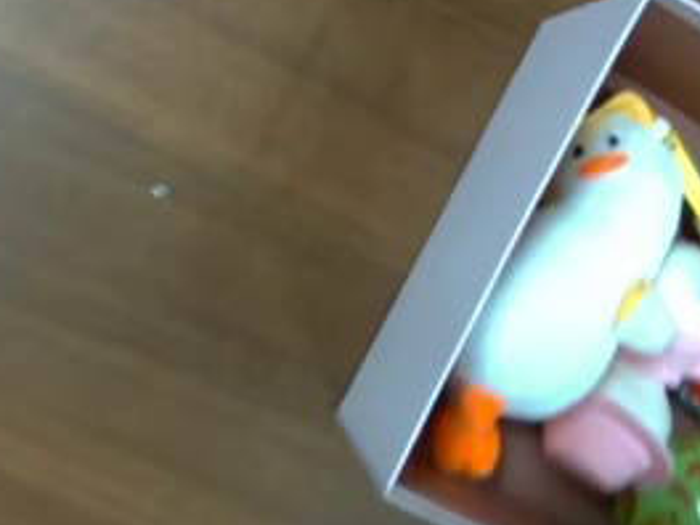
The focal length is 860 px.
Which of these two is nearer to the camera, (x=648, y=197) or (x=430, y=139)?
(x=648, y=197)

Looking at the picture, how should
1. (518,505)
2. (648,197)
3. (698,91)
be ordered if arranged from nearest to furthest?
(648,197)
(698,91)
(518,505)

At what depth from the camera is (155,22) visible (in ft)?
1.132

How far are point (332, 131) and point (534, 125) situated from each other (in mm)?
87

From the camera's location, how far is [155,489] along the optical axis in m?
0.363

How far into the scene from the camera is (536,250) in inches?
12.51

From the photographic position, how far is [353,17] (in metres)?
0.359

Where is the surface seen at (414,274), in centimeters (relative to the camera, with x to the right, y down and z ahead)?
(2.8, 0.5, 36.7)

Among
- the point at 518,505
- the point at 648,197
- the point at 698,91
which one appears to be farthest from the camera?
the point at 518,505

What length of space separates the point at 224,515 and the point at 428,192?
0.165 metres

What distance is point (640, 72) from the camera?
365 mm

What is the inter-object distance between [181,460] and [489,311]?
14.7 centimetres

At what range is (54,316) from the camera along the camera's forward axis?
34.9cm

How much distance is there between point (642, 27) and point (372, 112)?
111mm

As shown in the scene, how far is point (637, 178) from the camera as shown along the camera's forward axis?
0.327 meters

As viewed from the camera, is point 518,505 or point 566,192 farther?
point 518,505

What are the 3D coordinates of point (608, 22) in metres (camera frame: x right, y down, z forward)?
(0.089, -0.083, 0.296)

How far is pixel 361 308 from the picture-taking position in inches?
14.62

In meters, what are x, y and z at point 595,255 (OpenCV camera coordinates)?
(0.090, -0.002, 0.317)

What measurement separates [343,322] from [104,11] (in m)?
0.159

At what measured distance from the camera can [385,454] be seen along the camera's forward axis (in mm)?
300

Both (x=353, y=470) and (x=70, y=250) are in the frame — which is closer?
(x=70, y=250)

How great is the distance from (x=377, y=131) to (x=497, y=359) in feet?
0.365
